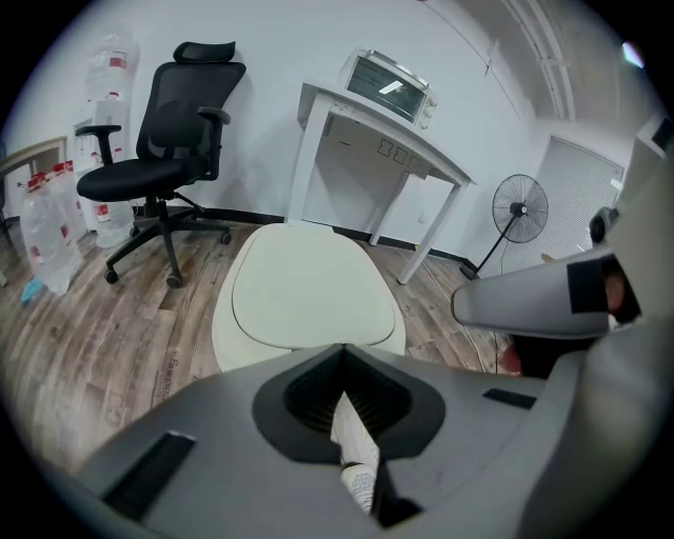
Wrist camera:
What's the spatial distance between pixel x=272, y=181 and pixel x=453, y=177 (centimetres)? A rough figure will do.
103 centimetres
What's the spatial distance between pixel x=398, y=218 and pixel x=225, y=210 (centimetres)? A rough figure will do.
138 centimetres
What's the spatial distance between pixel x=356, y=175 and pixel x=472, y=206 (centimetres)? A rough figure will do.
149 centimetres
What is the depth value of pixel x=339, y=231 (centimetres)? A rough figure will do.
127 centimetres
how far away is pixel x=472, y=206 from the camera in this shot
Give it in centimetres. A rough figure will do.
146 centimetres
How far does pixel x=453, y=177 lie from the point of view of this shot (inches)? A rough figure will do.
23 inches
